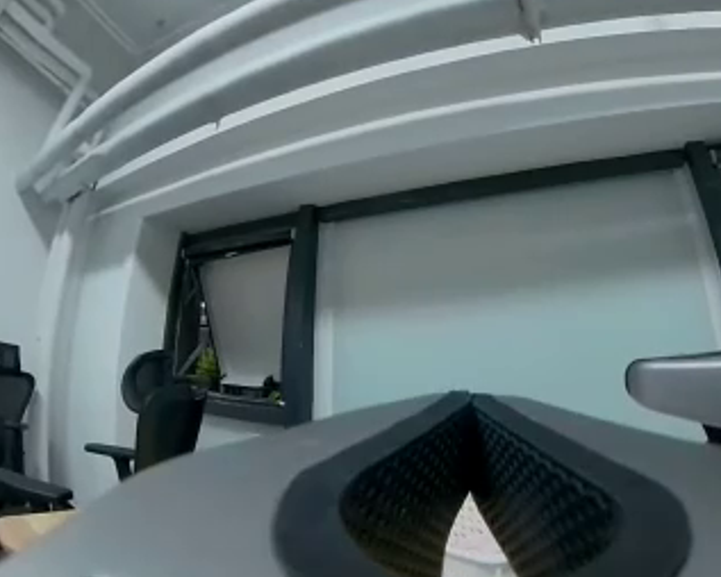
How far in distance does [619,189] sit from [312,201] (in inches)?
51.25

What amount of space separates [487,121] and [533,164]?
0.285 meters

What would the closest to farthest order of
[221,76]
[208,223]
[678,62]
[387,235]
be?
[678,62], [221,76], [387,235], [208,223]

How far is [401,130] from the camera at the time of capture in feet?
3.699

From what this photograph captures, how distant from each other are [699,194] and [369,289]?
135.4 centimetres

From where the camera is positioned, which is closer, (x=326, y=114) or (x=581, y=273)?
(x=581, y=273)

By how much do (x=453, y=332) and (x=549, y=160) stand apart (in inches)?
29.42

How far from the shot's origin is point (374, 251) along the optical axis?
149.0cm

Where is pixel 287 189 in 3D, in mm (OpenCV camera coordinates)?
(-316, -405, 1445)

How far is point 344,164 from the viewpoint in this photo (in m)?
1.227

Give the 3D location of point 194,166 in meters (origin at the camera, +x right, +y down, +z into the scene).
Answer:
(-0.851, -0.570, 1.665)

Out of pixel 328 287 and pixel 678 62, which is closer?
pixel 678 62

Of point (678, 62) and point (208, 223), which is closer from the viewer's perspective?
point (678, 62)

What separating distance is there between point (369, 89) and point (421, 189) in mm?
454

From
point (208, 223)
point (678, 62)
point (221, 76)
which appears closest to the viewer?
point (678, 62)

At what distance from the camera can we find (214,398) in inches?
66.65

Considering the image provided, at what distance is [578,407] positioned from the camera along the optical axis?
983mm

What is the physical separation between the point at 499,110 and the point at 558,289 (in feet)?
2.206

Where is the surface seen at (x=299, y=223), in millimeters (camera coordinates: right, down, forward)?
(-283, -287, 1583)

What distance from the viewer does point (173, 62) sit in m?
1.009

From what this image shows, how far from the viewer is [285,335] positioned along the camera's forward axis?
4.892 feet

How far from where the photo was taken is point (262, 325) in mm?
1827

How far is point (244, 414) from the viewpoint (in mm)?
1582
